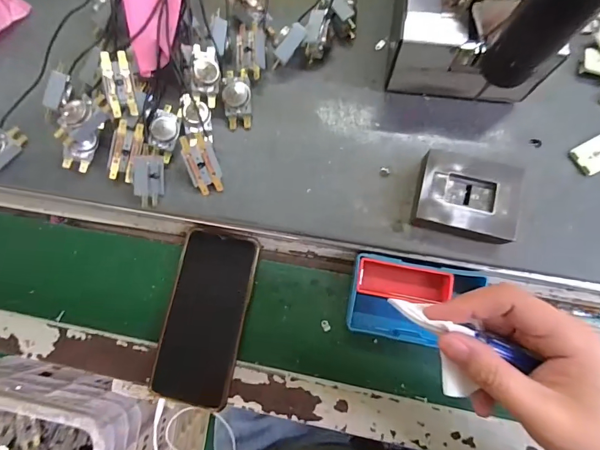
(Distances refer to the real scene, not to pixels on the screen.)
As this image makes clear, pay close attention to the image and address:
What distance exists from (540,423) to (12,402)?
23.68 inches

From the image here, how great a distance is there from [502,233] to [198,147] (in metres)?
0.275

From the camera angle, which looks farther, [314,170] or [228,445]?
[228,445]

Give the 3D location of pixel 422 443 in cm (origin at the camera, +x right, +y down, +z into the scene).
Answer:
(10.7, 19.2, 34.9)

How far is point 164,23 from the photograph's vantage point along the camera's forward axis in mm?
346

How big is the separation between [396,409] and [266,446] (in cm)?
18.4

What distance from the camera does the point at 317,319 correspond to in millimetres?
372

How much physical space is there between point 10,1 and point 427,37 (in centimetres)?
48.2

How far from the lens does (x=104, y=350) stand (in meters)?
0.368

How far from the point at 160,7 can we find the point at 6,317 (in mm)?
358

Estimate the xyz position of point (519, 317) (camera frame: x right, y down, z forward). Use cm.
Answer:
(11.8, 4.9, 21.3)

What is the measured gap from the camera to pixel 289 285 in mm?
378

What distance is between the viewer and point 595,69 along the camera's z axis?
35.7 cm

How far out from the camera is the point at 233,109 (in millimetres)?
363

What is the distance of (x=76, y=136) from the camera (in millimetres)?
336

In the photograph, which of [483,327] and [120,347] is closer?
[483,327]

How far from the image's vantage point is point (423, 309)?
228 mm

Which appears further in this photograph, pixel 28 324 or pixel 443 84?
pixel 28 324

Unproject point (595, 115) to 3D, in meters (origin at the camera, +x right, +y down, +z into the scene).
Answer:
(0.272, -0.103, 0.357)

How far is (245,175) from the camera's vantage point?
0.369 meters

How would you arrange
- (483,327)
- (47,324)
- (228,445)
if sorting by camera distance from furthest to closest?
(228,445), (47,324), (483,327)

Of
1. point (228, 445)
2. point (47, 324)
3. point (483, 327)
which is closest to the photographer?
point (483, 327)

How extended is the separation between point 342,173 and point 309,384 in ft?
0.666
